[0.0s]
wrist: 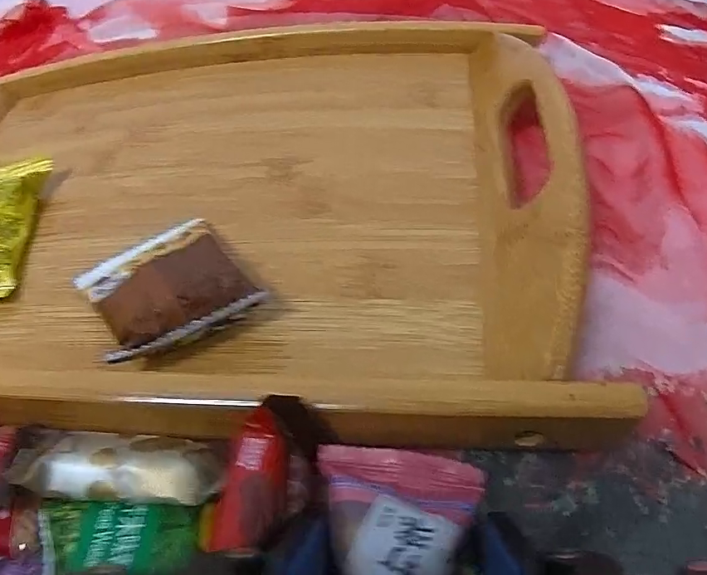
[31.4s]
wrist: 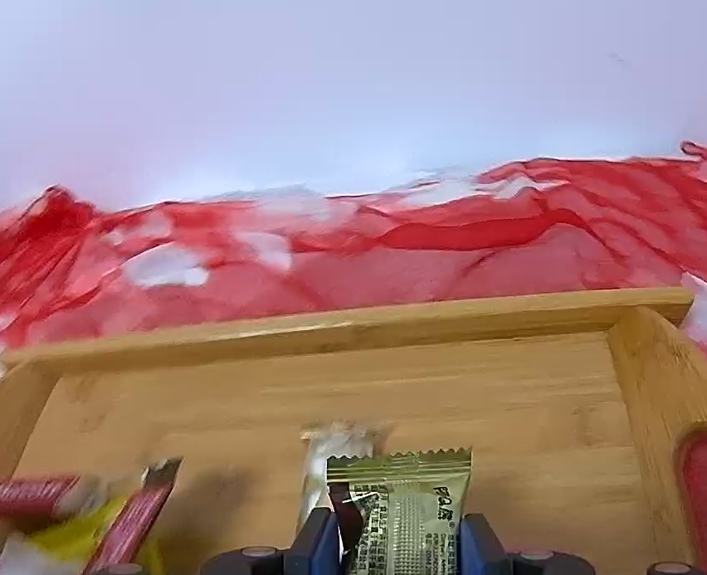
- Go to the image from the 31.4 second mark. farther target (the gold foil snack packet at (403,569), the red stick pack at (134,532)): the red stick pack
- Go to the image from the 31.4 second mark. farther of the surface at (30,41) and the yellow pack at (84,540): the surface at (30,41)
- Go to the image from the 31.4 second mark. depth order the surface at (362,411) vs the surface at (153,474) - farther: the surface at (362,411)
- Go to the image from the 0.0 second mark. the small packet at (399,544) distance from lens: 12.2 cm
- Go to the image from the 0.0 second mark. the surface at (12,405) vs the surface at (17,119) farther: the surface at (17,119)
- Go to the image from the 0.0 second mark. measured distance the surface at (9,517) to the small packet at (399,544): 13.6 cm
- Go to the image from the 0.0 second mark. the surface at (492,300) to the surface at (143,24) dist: 39.0 cm
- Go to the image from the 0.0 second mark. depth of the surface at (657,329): 19.8 cm
